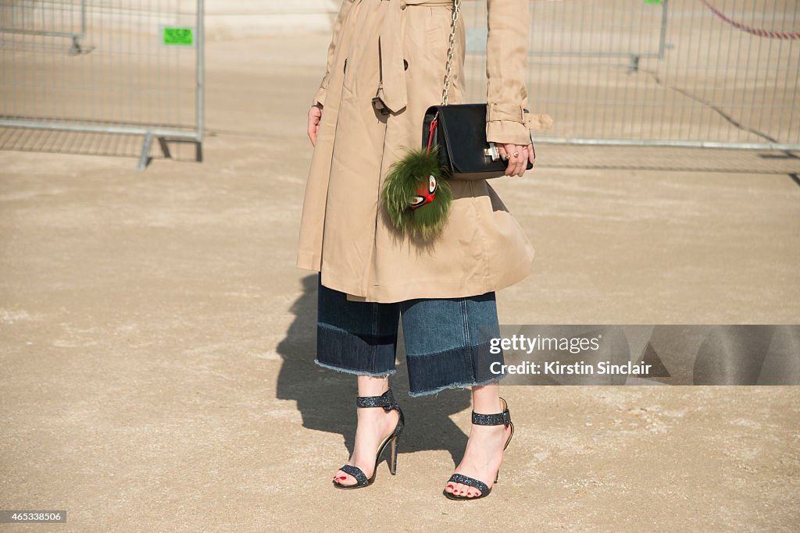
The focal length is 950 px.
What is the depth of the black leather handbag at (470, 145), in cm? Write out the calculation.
Edges: (421, 146), (496, 146)
Real size ≈ 21.4 cm
Apparent size = 496 - 421 = 75 px
Distance from the camera = focal length × real size / apparent size = 950 × 21.4 / 75 = 271.1 cm
